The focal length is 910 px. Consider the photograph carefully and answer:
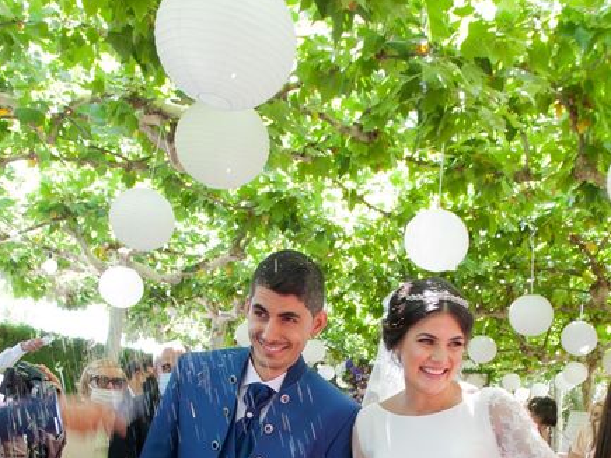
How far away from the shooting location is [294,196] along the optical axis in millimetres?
10012

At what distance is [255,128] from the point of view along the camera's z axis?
191 inches

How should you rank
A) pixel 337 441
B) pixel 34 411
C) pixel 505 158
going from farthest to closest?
pixel 505 158, pixel 337 441, pixel 34 411

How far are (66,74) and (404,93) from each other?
13.2 feet

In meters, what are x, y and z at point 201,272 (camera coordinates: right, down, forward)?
(-1.75, 0.73, 15.34)

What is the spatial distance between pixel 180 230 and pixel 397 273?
3.71 m

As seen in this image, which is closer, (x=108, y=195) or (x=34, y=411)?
(x=34, y=411)

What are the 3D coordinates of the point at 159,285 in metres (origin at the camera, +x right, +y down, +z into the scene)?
(-3.13, 1.20, 19.53)

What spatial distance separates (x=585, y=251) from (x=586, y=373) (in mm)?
9394

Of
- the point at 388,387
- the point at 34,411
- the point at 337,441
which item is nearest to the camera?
the point at 34,411

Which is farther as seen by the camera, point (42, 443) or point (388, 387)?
point (388, 387)

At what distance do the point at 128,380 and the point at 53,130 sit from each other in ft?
10.8

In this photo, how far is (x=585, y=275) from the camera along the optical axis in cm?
1215

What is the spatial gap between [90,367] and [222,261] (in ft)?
27.2

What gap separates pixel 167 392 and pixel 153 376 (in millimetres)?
2514

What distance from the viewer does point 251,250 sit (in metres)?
15.4

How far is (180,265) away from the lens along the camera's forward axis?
17.4 meters

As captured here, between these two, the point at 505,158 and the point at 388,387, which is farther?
the point at 505,158

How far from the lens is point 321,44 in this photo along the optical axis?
5505 mm

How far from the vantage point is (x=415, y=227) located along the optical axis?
6.25 meters

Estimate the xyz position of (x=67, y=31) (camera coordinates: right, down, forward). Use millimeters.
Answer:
(-1564, -1302, 6116)

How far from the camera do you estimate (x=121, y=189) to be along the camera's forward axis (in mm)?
12314

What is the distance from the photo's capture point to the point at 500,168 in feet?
23.9
